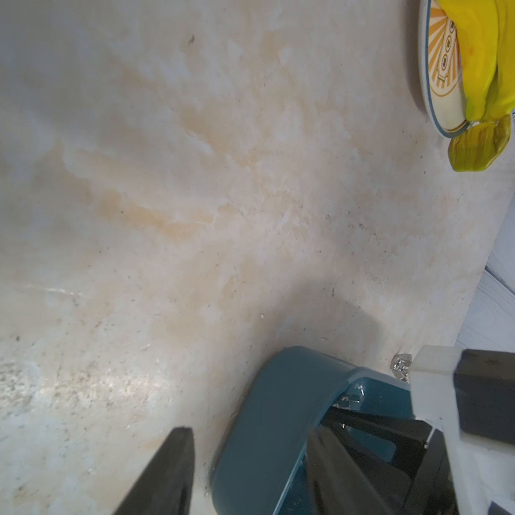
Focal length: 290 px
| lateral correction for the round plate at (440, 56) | Right |
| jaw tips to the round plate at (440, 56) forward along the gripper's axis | 26cm |
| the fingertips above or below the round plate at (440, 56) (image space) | Below |
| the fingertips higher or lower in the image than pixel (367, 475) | Higher |
